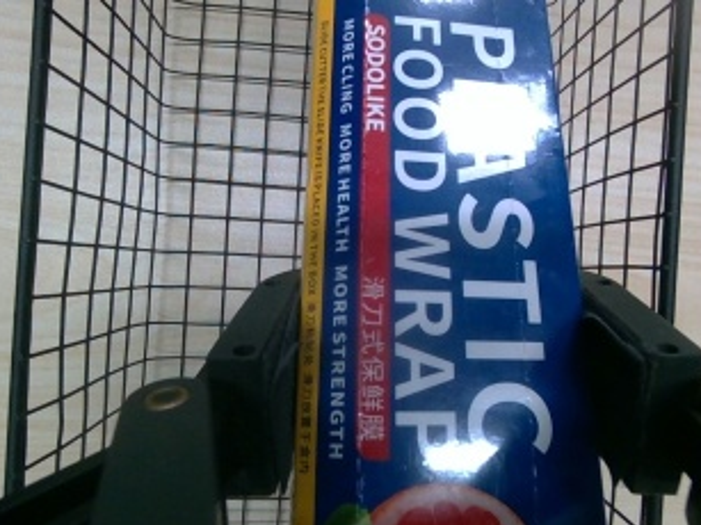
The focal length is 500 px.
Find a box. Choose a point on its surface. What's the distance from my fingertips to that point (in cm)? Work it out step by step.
Where the fingertips would meet: pixel (428, 307), depth ≈ 11.4 cm
Box: pixel (448, 459), depth ≈ 7.4 cm
Forward = object depth - fingertip depth = 7.4 - 11.4 = -4.0 cm
Right of the fingertips ≈ 0.0 cm
Down from the fingertips ≈ 2.0 cm
Total distance = √(forward² + right² + down²) = √((-4.0)² + 0.0² + 2.0²) = 4.5 cm
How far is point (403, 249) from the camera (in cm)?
8.2
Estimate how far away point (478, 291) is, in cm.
8.2
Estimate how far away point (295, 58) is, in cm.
18.5
